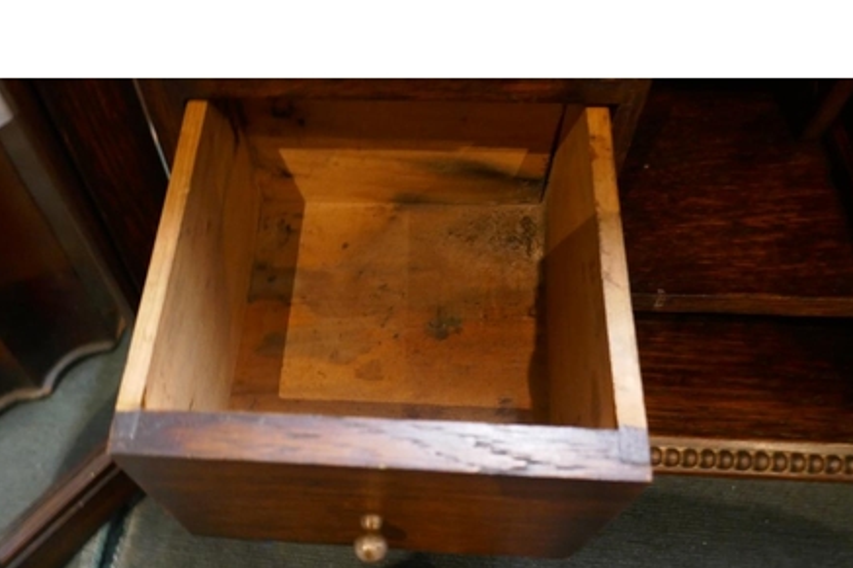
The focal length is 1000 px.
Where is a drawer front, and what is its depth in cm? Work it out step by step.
Location: (385, 481)
Edge pixels: (116, 457), (635, 492)
Size in the image = √((635 − 116)² + (492 − 457)²) = 520 px
True size ≈ 16.4 cm
Depth = focal length × true size / size in the image = 1000 × 16.4 / 520 = 31.5 cm
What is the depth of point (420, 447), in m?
0.302
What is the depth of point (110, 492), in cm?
49.8
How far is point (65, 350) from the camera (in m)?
0.506
